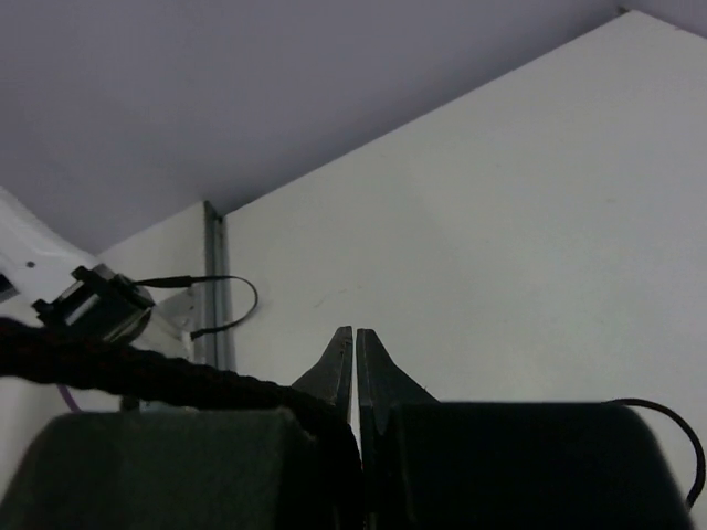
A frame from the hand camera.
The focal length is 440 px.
Of the spot at <373, 57> and the spot at <599, 255>, nearest the camera position is the spot at <599, 255>.
Measured from the camera, the spot at <72, 207> is 68.9 cm away.
As the crow flies, the spot at <479, 338> to the spot at <550, 77> is 42.1 cm.
Along the camera's viewing axis, the spot at <479, 338> is 41.6 cm out.
